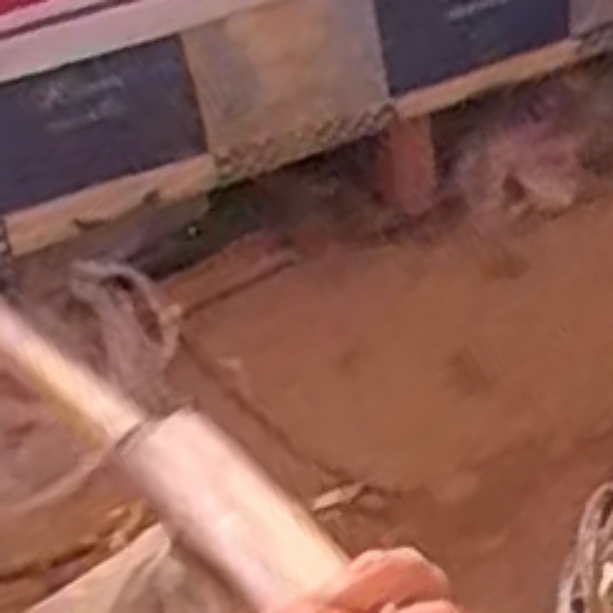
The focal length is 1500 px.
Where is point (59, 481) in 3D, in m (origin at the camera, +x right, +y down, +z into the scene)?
(-0.180, 0.126, 1.151)

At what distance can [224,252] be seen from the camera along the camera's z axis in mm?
1239

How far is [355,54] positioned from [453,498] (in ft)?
1.15

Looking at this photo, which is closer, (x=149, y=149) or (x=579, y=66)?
(x=149, y=149)

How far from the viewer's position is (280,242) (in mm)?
1252

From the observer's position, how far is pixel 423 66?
1.20 metres

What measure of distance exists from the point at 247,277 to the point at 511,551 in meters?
0.33

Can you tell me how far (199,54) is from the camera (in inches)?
43.42

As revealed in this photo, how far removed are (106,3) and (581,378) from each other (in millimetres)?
476

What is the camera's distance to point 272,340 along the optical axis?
128.6cm

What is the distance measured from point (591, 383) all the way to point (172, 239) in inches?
13.94

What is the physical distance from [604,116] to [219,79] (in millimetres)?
355

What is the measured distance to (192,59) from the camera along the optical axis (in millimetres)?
1099

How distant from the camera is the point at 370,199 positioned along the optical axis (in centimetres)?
125.8

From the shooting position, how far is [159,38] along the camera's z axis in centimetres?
108.2

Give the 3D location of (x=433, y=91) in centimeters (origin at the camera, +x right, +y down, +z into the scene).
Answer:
(10.3, -17.5, 121.9)

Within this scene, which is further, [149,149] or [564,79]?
[564,79]

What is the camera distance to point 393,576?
0.48m

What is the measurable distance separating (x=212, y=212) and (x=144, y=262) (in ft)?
0.22

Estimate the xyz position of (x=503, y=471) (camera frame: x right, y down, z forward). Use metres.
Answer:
(0.141, 0.117, 1.081)
